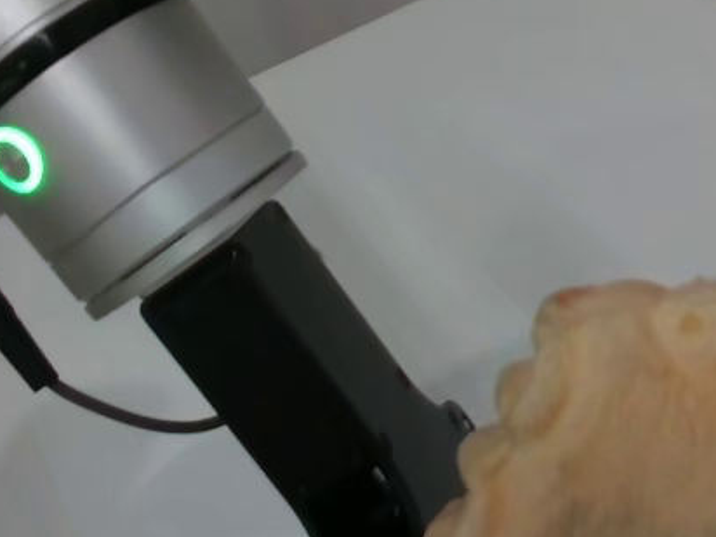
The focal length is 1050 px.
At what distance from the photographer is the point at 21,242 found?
2.132ft

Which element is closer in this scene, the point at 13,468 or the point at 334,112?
the point at 13,468

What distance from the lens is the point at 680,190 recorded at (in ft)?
1.715

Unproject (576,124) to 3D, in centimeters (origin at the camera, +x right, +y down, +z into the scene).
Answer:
(12.3, -8.1, 59.3)

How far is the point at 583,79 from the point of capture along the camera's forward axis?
0.629m

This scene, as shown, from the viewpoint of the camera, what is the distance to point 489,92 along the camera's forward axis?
2.114 feet

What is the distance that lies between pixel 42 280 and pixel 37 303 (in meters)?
0.021

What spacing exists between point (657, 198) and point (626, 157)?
1.68 inches

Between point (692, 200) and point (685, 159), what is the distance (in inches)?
1.44

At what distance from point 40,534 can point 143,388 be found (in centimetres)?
8.7

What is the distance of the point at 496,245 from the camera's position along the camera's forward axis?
527mm

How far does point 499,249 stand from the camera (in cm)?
52.3

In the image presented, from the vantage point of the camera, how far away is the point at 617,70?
626mm

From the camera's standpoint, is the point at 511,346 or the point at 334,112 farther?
the point at 334,112

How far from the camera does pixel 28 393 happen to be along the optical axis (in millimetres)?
532

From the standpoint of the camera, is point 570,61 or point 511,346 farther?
point 570,61

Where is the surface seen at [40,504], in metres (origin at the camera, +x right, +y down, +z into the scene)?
(-0.140, 0.105, 0.468)
